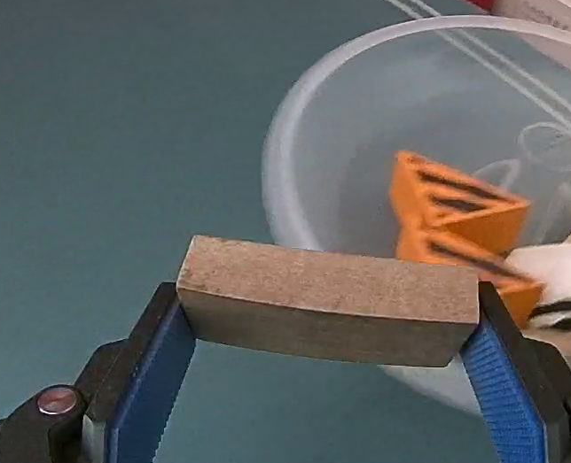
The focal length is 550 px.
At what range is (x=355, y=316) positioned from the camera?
101mm

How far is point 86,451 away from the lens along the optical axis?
0.237 ft

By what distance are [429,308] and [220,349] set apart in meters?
0.118

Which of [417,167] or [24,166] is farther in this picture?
[24,166]

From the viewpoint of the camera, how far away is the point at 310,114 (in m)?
0.235

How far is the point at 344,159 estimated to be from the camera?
247 millimetres

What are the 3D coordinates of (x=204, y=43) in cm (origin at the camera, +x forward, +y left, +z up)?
(33.0, 5.3, 11.7)

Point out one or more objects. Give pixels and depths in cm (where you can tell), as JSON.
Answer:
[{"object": "brown wooden block", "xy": [327, 303], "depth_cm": 10.2}, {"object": "clear plastic bowl", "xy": [318, 95]}, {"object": "green table", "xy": [17, 148], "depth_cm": 27.3}]

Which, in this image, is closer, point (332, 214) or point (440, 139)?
point (332, 214)

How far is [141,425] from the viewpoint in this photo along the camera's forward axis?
3.35 inches

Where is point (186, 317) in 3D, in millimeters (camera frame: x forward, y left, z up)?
(114, 21, -18)

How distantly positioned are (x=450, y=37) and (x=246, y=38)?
5.12 inches

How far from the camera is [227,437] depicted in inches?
7.13

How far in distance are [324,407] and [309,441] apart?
0.046 ft

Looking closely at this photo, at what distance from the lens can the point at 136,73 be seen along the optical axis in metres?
0.311

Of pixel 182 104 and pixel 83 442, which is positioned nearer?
pixel 83 442

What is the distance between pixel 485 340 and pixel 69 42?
1.093 feet

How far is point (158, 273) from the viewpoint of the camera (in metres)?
0.225
